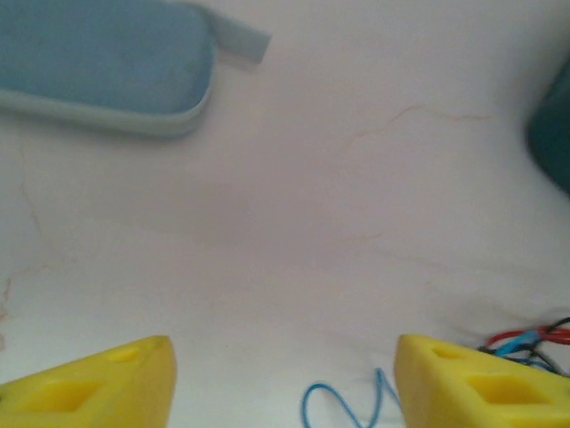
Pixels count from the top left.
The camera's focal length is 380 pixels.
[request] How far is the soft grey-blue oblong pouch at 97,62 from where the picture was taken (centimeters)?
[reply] 18.6
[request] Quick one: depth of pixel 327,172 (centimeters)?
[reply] 24.4
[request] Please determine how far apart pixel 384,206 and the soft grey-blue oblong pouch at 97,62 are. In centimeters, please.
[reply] 18.5
